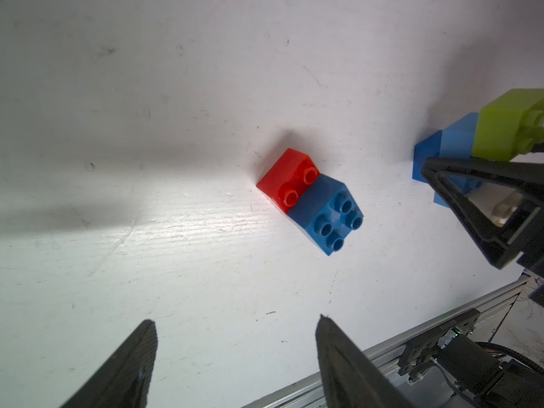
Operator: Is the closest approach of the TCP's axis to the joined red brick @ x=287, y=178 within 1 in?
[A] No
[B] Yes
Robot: [A]
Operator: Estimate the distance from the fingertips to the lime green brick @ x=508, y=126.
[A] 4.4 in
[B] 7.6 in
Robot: [B]
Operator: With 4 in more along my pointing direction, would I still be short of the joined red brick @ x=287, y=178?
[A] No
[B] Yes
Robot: [A]
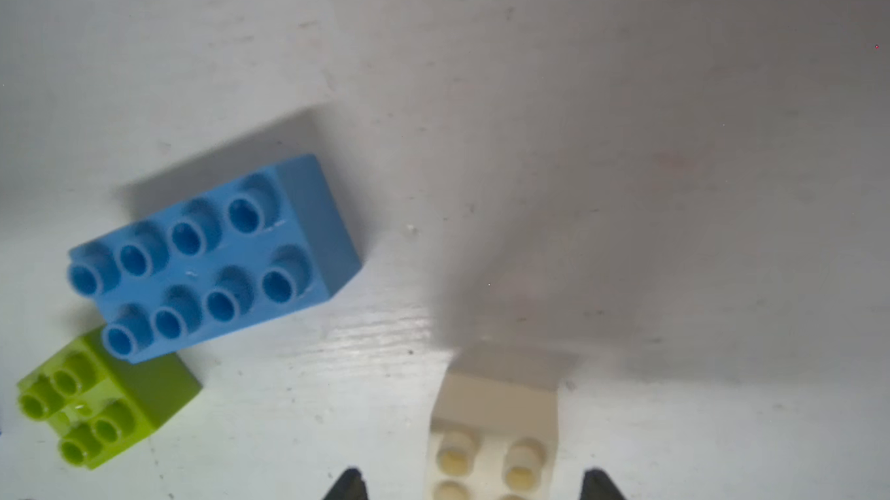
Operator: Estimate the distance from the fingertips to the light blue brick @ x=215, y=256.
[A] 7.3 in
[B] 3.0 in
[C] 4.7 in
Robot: [B]
